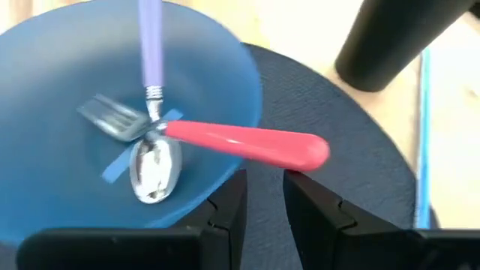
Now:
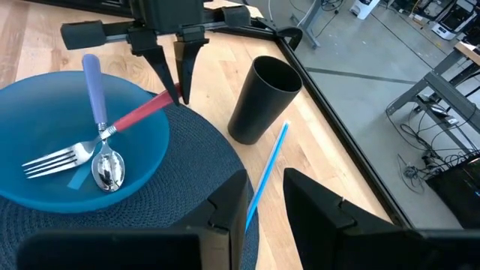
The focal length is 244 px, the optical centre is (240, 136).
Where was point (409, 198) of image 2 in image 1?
out of view
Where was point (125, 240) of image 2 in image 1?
on the gripper
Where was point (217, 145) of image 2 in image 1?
[329, 100]
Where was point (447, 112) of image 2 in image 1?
out of view
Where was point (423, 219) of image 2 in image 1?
out of view
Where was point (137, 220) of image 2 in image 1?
hidden
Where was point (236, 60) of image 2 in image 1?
out of view
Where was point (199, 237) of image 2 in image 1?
on the gripper
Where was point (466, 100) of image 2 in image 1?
out of view
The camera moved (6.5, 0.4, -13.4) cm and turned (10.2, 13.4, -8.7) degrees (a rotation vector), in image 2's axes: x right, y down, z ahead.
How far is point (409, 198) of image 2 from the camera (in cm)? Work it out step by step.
Same point in image 1: out of view, so can't triangulate
Depth by eye ~ 181.5 cm
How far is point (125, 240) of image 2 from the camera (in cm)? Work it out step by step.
Same point in image 1: it moves with the camera, so can't triangulate
Depth by eye ~ 3.5 cm
